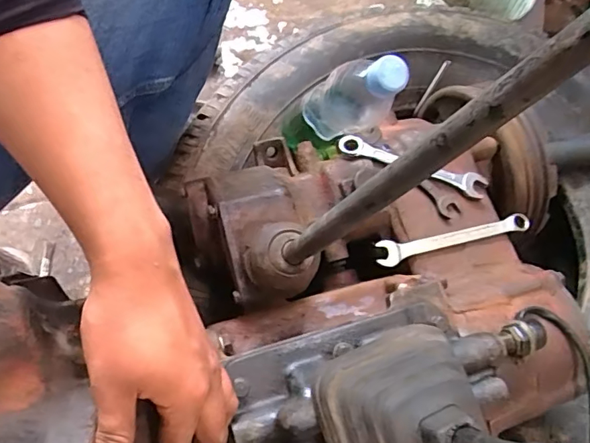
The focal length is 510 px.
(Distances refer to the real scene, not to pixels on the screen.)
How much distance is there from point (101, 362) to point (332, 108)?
13.35 inches

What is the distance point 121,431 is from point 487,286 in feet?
1.091

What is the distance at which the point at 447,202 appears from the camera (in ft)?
1.658

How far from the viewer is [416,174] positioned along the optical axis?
227 mm

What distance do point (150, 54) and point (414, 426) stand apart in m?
0.319

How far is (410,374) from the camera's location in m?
0.314

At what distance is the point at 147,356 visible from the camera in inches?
11.60

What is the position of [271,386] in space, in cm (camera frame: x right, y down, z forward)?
(-1.8, 12.6, 38.6)

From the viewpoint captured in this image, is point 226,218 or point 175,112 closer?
point 226,218

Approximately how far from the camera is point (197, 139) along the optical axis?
0.628 m

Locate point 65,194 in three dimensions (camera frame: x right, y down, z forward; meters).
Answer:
(-0.131, -0.016, 0.290)

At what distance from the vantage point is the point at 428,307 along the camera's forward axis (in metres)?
0.423

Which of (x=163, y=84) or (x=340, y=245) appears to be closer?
(x=163, y=84)

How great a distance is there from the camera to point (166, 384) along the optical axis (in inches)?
11.63

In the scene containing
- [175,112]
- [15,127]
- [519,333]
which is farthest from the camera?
[175,112]

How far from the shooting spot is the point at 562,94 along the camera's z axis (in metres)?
0.654

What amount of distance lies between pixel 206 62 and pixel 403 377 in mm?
322

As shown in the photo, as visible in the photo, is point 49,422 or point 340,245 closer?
point 49,422

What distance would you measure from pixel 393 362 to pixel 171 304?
146 millimetres

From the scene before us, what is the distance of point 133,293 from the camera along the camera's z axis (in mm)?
297

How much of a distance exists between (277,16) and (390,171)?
756 mm

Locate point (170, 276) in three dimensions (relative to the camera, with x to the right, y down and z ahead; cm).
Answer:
(-7.8, 3.4, 31.7)

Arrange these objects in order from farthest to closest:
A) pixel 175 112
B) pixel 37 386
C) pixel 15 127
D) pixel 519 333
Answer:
pixel 175 112 > pixel 519 333 > pixel 37 386 > pixel 15 127
